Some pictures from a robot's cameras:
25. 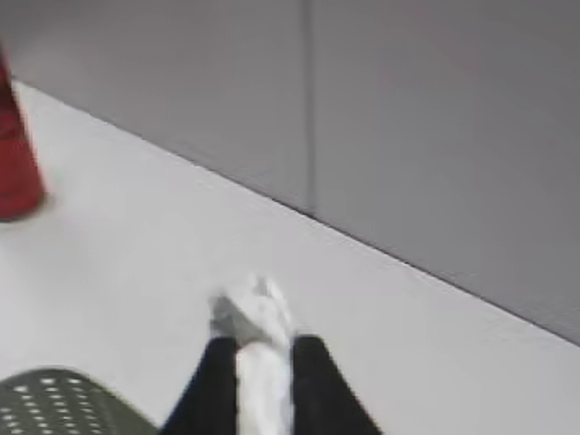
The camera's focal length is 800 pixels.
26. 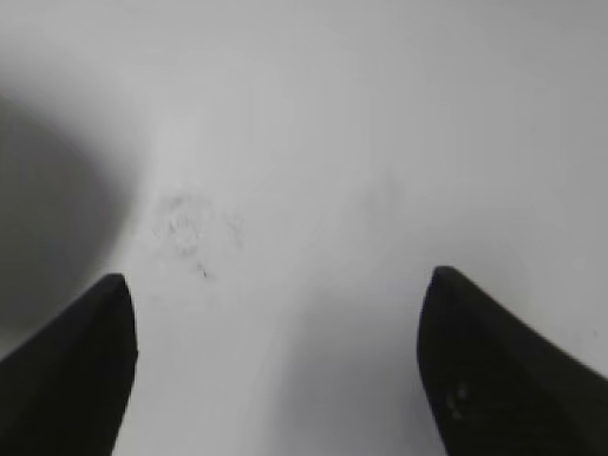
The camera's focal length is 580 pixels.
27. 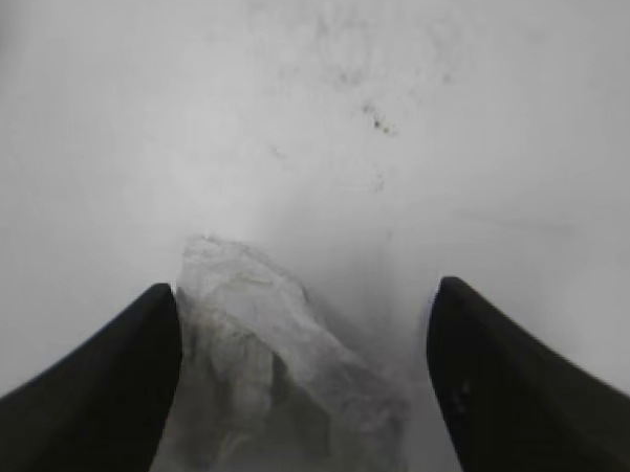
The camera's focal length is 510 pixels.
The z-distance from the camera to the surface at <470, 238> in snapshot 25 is 50.7 cm.
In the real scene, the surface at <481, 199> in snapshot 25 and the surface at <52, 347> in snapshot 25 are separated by 28.9 cm, point to point.
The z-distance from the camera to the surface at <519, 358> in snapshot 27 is 8.6 cm.
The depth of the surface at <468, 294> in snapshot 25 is 53.1 cm.
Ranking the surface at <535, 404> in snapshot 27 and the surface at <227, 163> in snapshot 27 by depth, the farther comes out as the surface at <227, 163> in snapshot 27.
